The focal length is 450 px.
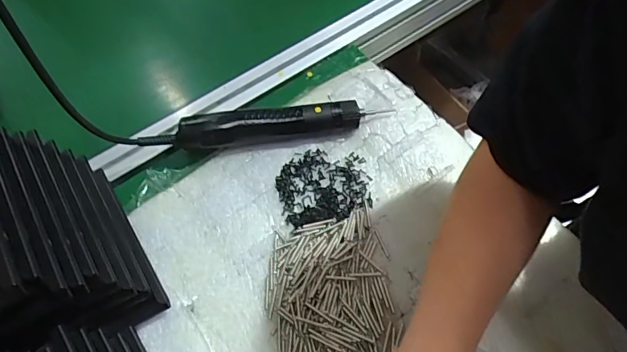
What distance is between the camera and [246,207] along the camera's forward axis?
0.466m

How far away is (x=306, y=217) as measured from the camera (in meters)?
0.457

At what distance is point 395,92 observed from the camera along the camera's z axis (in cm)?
53.7

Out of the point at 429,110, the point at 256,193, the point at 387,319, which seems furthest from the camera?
the point at 429,110

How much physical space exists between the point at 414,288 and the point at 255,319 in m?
0.152

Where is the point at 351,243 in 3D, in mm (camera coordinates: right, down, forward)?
(38, 67, 441)

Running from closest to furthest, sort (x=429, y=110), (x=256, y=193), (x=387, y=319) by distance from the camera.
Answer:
1. (x=387, y=319)
2. (x=256, y=193)
3. (x=429, y=110)

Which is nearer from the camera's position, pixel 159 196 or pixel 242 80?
pixel 159 196

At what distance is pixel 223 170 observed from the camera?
491 millimetres

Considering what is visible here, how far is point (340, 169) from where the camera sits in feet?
1.598

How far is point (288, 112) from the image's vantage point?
490mm

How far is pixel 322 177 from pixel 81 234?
0.236m

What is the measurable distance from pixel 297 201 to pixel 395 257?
0.114 meters

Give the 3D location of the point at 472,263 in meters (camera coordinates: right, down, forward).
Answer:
(0.113, 0.062, 0.320)

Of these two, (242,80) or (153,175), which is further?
(242,80)

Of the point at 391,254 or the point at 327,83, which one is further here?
the point at 327,83

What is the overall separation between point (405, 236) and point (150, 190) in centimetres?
27.3

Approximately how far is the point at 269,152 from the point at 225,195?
0.070 metres

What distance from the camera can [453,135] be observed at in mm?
509

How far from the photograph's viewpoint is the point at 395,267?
43.8 cm

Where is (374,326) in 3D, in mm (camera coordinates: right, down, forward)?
(56, 137, 407)

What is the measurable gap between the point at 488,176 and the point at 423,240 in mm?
137

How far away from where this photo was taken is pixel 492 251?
0.320 meters
